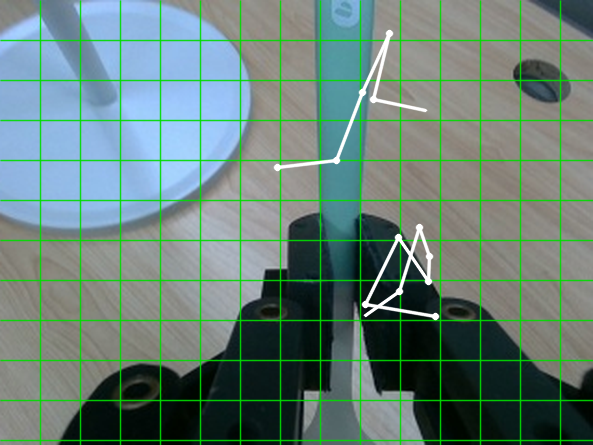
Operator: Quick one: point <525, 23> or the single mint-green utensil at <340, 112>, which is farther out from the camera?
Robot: point <525, 23>
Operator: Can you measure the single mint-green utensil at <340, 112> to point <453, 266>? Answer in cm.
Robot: 20.1
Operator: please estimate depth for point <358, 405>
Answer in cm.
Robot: 21.8
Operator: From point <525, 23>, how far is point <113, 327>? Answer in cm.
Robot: 41.8
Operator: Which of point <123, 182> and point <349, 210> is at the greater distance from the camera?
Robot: point <123, 182>
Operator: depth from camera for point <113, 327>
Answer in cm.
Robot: 22.8
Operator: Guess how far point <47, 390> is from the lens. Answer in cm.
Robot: 21.3
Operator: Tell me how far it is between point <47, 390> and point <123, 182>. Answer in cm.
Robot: 12.5
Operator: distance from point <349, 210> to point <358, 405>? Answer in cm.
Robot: 16.0
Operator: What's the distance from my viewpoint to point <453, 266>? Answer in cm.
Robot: 25.5
